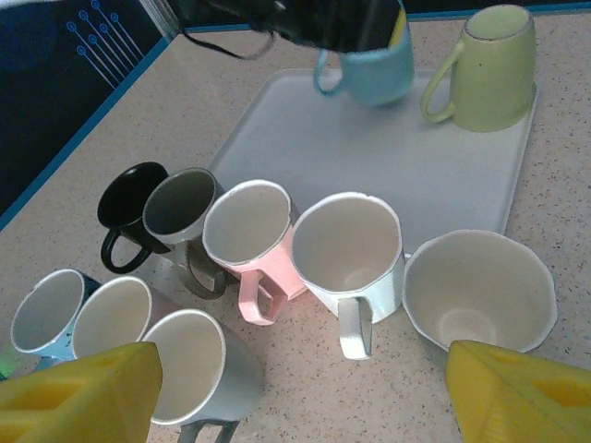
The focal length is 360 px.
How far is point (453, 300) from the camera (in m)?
0.310
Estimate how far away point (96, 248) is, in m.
0.519
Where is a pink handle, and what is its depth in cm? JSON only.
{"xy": [251, 277], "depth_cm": 28.5}
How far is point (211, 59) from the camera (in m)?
0.709
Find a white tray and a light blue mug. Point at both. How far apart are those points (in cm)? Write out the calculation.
White tray: pixel (448, 177), depth ≈ 38.7 cm
Light blue mug: pixel (42, 327), depth ≈ 35.9 cm
Offset across the image ≈ 44.6 cm
Depth offset = 38.7 − 35.9 = 2.8 cm
Total distance = √(offset across the image² + depth offset²) = √(44.6² + 2.8²) = 44.7 cm
